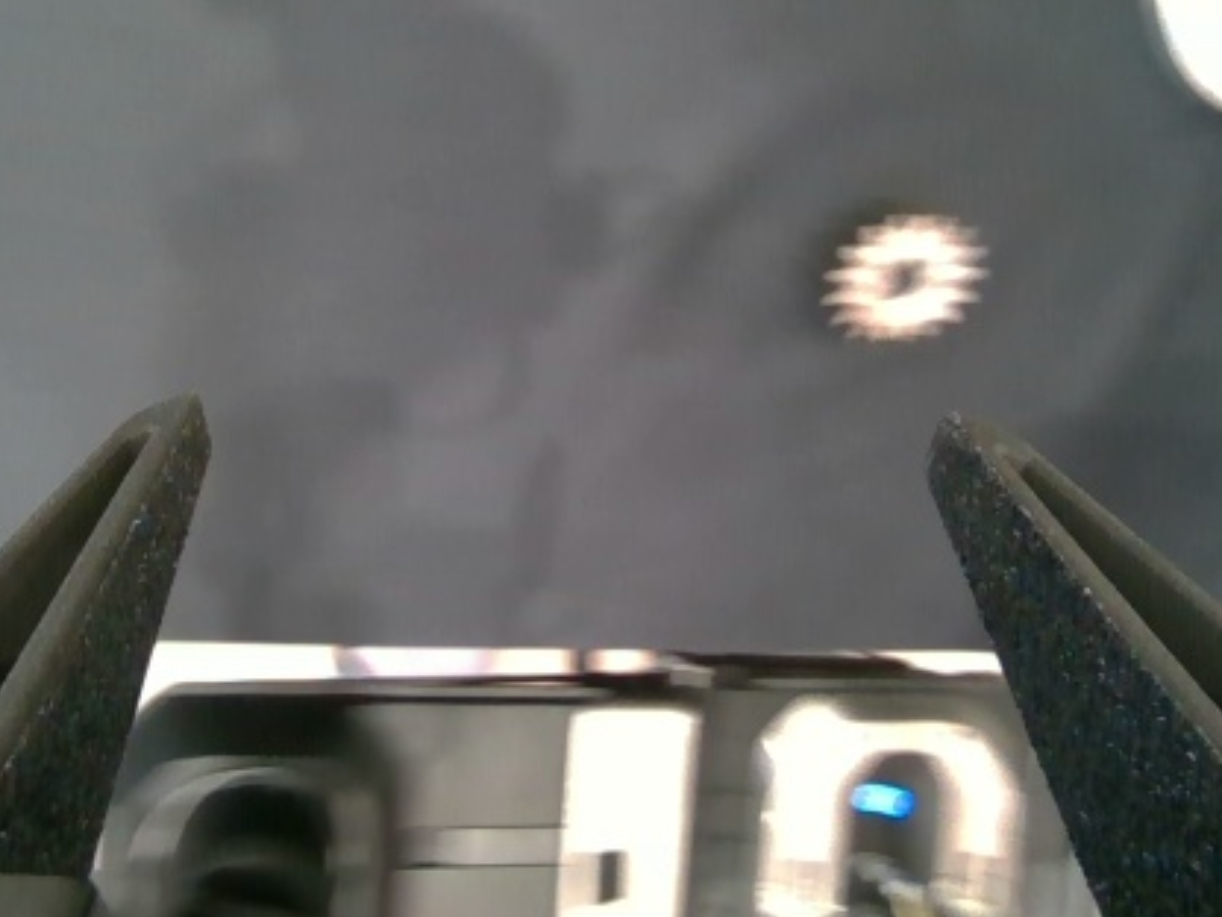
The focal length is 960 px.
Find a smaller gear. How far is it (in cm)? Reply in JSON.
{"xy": [906, 274], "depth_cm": 30.1}
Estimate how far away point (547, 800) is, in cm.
46.6
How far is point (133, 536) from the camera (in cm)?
9.8
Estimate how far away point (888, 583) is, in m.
0.395
